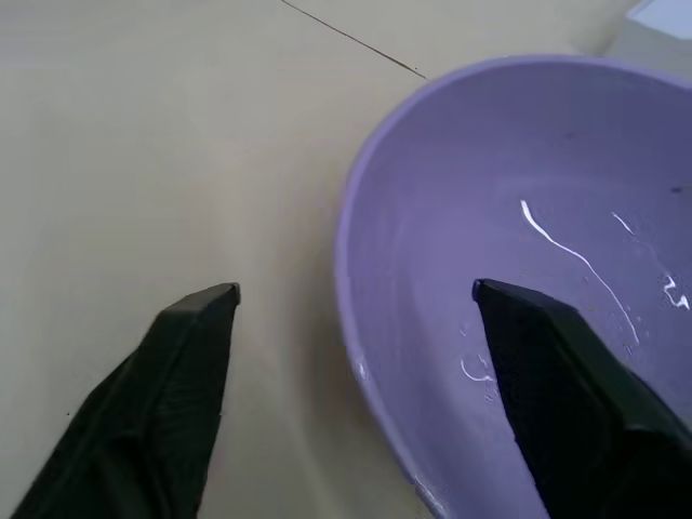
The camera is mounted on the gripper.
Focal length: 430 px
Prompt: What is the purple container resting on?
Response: A pale, cream-coloured surface

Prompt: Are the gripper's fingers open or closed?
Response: Open

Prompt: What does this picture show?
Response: A wrist camera view of two dark gripper fingers at a purple bowl with a little liquid in it, on a pale surface, with part of a white object in the top right corner.

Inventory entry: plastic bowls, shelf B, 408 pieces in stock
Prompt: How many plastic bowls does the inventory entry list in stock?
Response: 408 pieces

Prompt: Please report the distance between the lens and the spot at pixel (430, 483). (Unit: centimetres)
Response: About 9cm.

Prompt: How do the bowl near (563, 216) and the spot at pixel (342, 281) compare, which is closer to the camera?
Response: The spot at pixel (342, 281).

Prompt: How much further away from here is the spot at pixel (200, 220) than the spot at pixel (387, 135) (centimetres)?
Response: About 5cm.

